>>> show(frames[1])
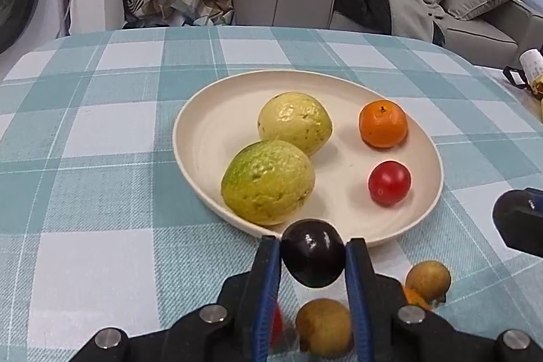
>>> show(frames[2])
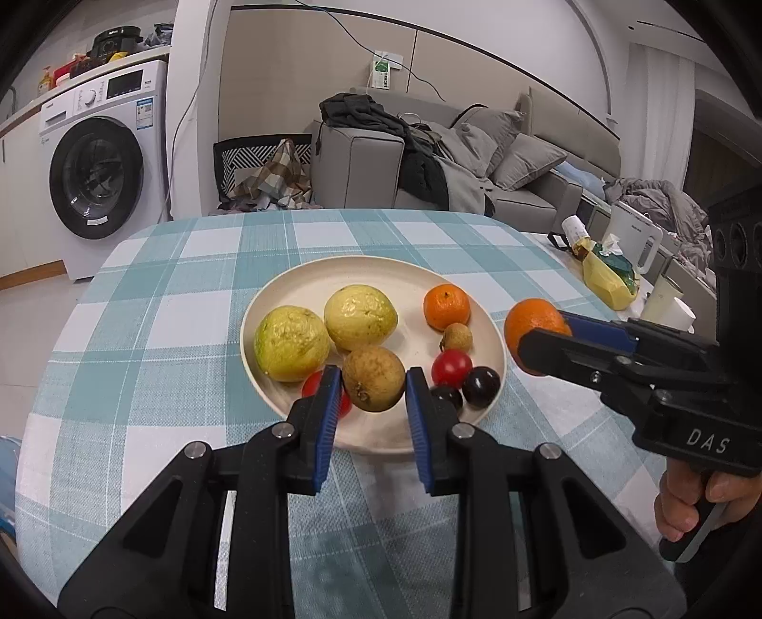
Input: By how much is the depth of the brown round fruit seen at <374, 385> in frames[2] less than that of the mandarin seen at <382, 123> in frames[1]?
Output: 0.160 m.
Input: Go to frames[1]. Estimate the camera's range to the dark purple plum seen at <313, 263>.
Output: Approximately 0.115 m.
